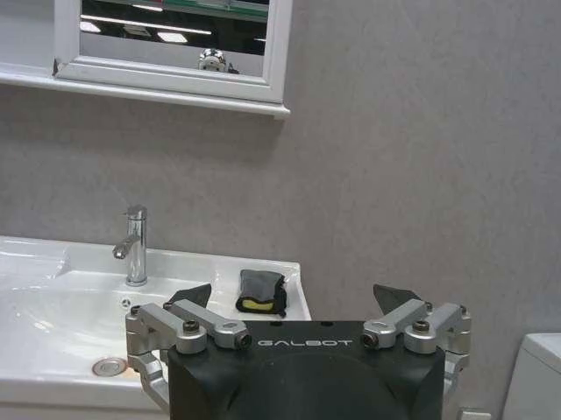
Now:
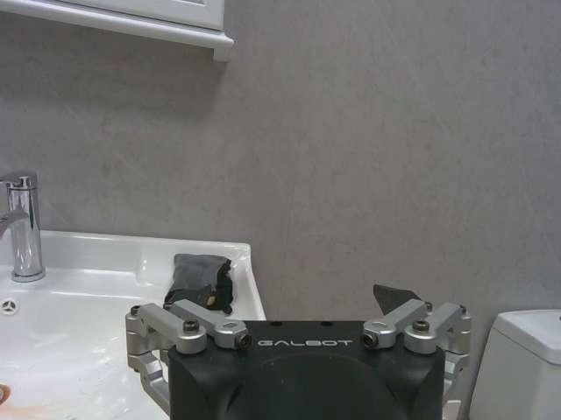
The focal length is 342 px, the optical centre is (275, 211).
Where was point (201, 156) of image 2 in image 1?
[262, 193]
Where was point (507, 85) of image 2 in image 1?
[527, 129]
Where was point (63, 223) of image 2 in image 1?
[159, 243]
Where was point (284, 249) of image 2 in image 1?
[327, 268]
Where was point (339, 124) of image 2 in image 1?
[374, 166]
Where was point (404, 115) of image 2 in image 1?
[431, 157]
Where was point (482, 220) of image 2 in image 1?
[507, 247]
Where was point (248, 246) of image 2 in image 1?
[298, 265]
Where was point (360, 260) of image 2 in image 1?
[393, 279]
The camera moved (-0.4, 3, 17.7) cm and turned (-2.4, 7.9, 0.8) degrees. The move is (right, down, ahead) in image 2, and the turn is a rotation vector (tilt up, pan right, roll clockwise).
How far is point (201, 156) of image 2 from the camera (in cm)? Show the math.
Match in image 1: (262, 193)
Lens distortion: small
With the camera's turn undone = (262, 193) rotated by (2.4, -7.9, -0.8) degrees = (214, 179)
Shift in y = 179 - 156 = 23 px
Pixels from centre = 179 - 211 = -32 px
Depth = (focal length × move down - pixels from centre × move ahead) / shift = (342 × 3 - (-32) × 17.7) / 23 = (1026 - (-566.4)) / 23 = 1592.4 / 23 = 69.2 cm
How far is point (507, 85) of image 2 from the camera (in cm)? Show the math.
Match in image 1: (527, 129)
Lens distortion: small
With the camera's turn undone = (527, 129) rotated by (2.4, -7.9, -0.8) degrees = (462, 118)
Shift in x = 462 - 507 = -45 px
Pixels from centre = 462 - 275 = 187 px
Depth = (focal length × move right - pixels from centre × move ahead) / shift = (342 × (-0.4) - 187 × 17.7) / (-45) = (-136.8 - 3309.9) / (-45) = -3446.7 / (-45) = 76.6 cm
